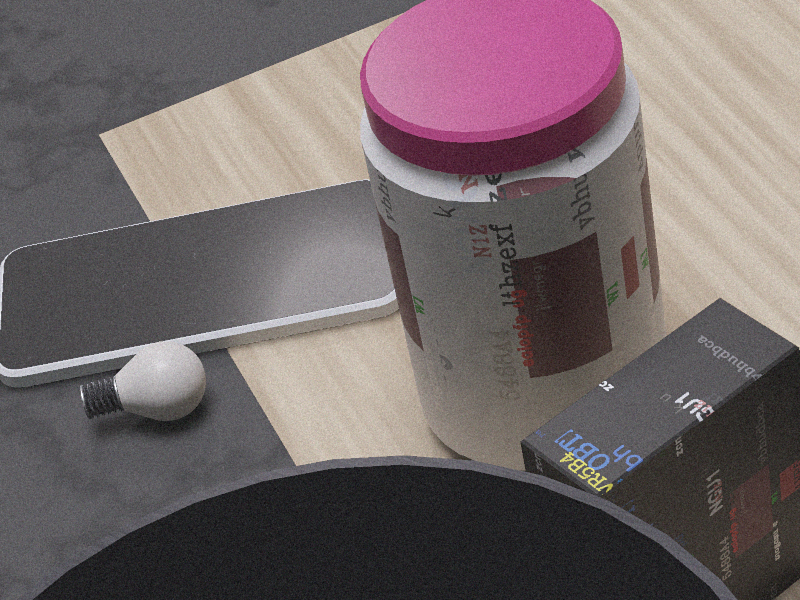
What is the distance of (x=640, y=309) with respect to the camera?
0.619 m

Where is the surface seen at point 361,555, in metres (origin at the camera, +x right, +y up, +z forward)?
(-0.010, -0.063, 0.524)

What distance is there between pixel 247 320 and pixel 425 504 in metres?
0.213

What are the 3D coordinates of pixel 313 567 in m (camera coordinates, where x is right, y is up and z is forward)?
(-0.021, -0.066, 0.525)

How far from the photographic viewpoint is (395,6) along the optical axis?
847 millimetres

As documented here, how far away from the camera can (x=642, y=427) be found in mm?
532

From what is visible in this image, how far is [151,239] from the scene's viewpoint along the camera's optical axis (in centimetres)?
75.0

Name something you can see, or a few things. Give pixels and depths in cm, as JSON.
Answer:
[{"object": "jar", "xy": [511, 210], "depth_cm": 57.2}, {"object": "bulb", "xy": [150, 385], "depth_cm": 67.6}]

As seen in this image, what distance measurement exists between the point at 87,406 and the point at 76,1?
0.263 meters

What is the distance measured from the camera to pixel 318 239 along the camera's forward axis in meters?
0.735

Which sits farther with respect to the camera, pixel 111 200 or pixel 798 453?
pixel 111 200

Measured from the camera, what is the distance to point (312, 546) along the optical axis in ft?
1.707

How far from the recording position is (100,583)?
0.502 m

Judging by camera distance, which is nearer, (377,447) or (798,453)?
(798,453)

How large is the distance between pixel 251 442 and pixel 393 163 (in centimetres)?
13.5

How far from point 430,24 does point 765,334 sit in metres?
0.133

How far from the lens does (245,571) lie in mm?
521

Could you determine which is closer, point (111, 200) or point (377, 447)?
point (377, 447)
